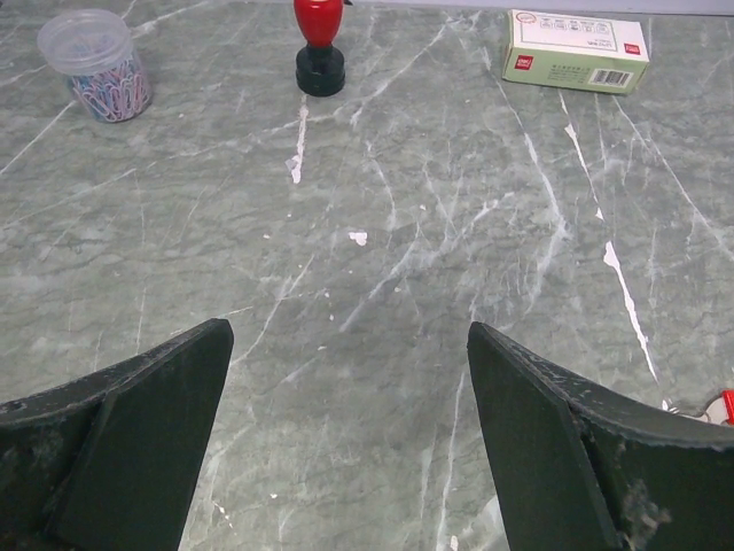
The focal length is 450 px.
Checking point (390, 476) against point (708, 176), the farther from the camera turns out to be point (708, 176).
The direct distance between point (458, 108) and point (599, 43) works out to 12.8 centimeters.
Measured from the camera, point (17, 412) is 6.9 centimeters away.
Between point (17, 412) and point (391, 196), the distance is 28.1 centimeters.
The camera is separated from point (391, 196) by 32.8 centimeters.
